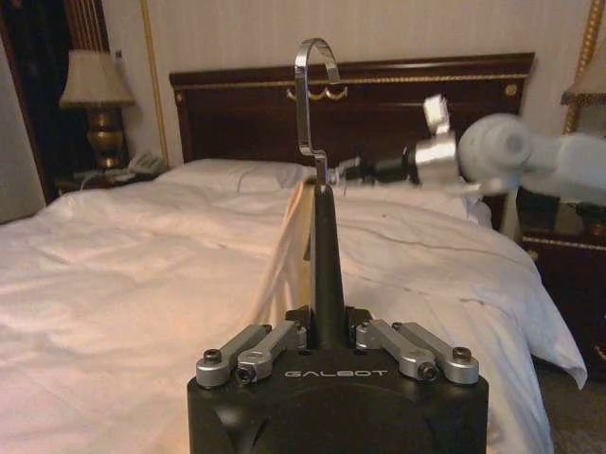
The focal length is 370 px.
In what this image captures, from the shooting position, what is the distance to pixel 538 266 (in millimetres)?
1330

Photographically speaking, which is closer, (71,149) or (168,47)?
(168,47)

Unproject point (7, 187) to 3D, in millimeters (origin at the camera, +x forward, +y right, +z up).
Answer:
(3179, -2562, 381)

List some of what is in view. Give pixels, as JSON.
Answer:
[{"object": "hanger", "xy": [304, 104]}]

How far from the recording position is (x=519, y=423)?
1.757 feet

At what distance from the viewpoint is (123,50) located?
8.204 ft

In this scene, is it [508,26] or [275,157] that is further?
[275,157]

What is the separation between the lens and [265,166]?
6.855ft

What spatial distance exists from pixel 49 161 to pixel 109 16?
4.913ft

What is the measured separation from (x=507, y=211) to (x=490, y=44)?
0.764 m

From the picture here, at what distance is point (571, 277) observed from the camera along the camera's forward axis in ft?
4.279

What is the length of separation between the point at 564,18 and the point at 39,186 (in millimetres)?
4014

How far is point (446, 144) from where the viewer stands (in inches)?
20.19

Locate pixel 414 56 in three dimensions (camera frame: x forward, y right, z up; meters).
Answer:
(1.791, 0.529, 0.850)

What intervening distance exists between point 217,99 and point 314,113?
64.1 centimetres

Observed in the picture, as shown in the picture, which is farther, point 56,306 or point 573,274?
point 573,274

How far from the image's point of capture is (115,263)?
3.517ft

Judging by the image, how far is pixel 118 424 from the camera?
54.1 cm
